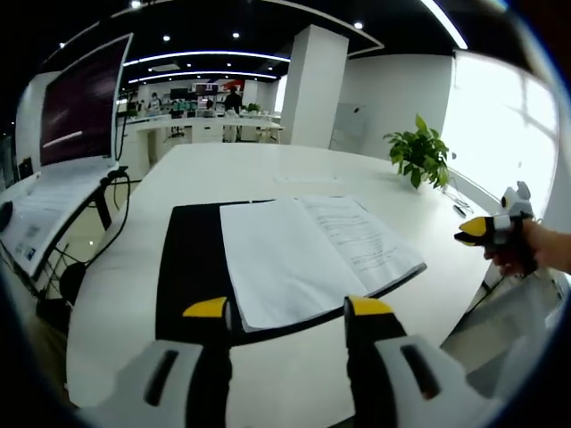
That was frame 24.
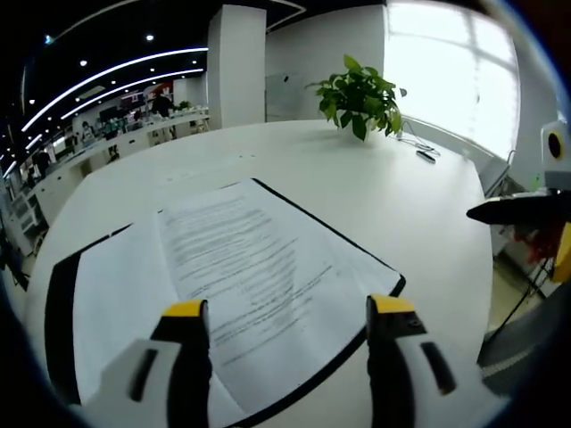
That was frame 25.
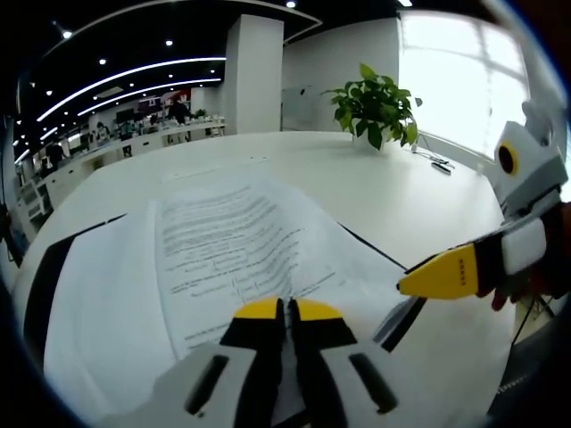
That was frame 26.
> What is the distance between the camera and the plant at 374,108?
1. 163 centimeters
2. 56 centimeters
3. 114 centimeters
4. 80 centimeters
2
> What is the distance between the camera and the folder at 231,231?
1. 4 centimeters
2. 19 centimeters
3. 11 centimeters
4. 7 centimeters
2
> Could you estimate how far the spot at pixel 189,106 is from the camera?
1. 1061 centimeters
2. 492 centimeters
2
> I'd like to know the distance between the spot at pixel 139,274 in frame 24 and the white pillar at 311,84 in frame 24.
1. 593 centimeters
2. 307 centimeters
2
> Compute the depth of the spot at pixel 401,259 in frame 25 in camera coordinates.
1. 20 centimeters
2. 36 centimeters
1
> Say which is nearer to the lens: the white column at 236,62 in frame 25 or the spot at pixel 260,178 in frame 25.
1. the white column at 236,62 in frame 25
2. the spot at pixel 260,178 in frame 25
2
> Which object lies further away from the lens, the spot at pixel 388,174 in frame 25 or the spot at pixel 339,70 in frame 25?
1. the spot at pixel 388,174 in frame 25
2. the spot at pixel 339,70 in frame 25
2
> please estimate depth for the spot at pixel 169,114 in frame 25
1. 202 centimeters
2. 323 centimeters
2
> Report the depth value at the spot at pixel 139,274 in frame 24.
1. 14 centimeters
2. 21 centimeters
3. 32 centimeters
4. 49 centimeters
2
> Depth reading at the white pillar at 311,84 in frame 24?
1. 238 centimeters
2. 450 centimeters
1
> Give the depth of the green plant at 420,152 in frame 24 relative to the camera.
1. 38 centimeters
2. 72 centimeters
2
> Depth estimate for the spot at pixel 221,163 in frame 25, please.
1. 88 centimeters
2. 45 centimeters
2
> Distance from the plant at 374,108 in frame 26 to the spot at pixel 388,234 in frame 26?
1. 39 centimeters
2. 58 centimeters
2
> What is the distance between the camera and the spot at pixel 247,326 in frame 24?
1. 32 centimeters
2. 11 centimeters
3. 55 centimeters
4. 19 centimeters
4
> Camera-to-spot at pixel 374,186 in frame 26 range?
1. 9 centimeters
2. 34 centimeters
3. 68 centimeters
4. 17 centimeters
2
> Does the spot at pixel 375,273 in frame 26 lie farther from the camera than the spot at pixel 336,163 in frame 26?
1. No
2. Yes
1
